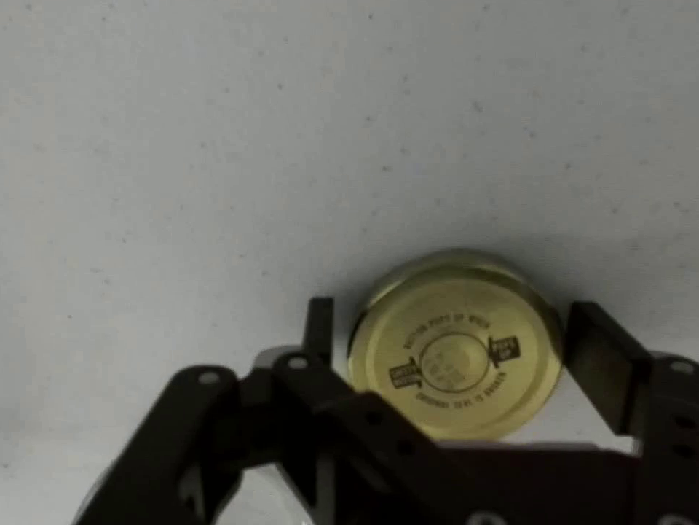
The point at 629,362 lies at roughly 5 in from the camera.
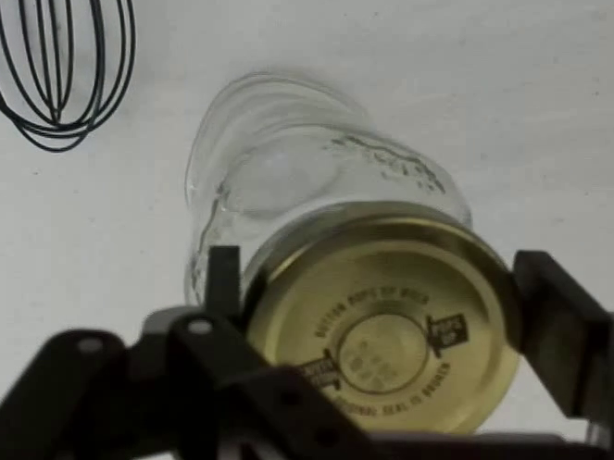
The point at 154,86 lies at roughly 12 in from the camera.
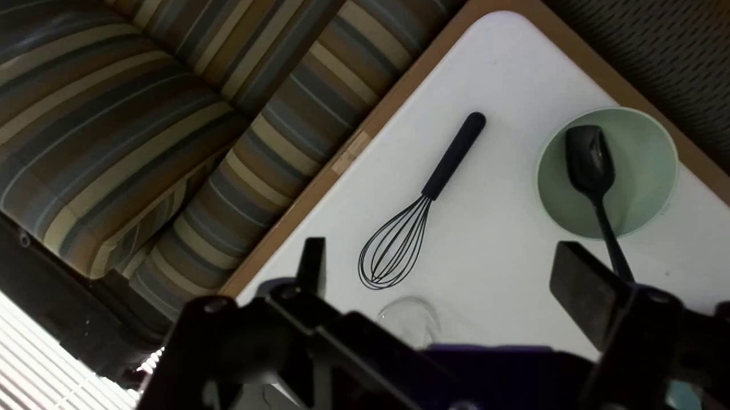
The point at 70,332 lies at roughly 35 in from the camera.
